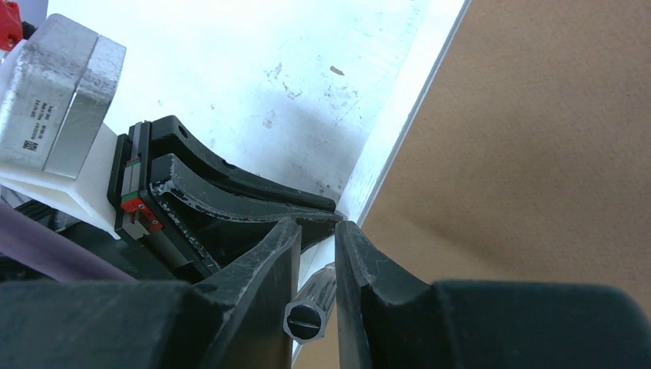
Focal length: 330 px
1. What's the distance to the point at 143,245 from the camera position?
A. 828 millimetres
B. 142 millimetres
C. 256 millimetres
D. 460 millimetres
B.
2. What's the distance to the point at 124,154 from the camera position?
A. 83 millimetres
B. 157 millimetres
B.
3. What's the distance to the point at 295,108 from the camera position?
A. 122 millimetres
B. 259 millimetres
B.
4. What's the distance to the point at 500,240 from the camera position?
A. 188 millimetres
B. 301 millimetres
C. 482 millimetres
A.
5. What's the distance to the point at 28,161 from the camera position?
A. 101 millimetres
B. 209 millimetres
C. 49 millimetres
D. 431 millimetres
A.
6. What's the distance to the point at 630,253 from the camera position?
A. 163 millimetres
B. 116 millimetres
A.
